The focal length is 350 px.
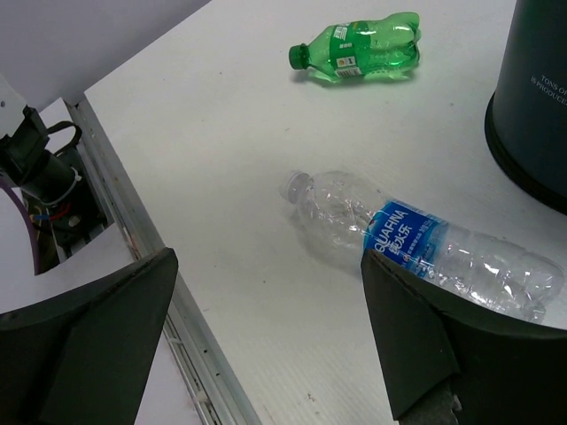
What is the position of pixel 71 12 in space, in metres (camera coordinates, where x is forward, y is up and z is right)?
(0.635, 0.380, -0.393)

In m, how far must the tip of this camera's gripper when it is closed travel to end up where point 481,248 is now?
0.163

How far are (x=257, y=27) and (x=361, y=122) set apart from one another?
319 mm

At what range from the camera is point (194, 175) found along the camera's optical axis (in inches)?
17.67

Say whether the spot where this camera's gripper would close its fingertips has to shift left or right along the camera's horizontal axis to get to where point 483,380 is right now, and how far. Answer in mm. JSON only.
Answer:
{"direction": "right", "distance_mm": 42}

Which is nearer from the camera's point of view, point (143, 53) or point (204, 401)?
point (204, 401)

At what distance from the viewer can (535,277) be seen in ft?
0.727

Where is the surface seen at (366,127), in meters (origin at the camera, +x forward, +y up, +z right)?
(0.394, 0.103, 0.094)

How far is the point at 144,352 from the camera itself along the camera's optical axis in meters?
0.117

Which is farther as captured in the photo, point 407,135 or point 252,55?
point 252,55

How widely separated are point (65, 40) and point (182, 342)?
643 mm

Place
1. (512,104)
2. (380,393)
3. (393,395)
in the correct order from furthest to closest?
(512,104) > (380,393) > (393,395)

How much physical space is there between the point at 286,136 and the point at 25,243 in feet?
1.319

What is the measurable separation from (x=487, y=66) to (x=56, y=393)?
462mm

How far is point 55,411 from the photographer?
74 millimetres

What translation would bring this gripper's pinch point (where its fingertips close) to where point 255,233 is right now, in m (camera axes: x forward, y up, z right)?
(0.219, 0.000, -0.023)

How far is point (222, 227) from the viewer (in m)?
0.388

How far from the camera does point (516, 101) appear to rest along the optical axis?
27.0 cm

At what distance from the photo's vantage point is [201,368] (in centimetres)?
31.1

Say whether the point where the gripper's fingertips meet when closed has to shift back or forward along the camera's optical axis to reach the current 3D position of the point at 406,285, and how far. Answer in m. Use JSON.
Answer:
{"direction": "back", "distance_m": 0.048}

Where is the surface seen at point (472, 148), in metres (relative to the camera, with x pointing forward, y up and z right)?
(0.336, 0.068, 0.184)

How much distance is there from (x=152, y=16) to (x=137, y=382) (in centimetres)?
79.4

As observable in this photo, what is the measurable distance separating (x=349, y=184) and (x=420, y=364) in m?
0.231

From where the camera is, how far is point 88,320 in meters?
0.083

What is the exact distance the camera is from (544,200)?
0.934ft

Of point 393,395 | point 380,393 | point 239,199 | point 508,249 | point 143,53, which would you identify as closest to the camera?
point 393,395

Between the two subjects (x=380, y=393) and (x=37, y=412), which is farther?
(x=380, y=393)
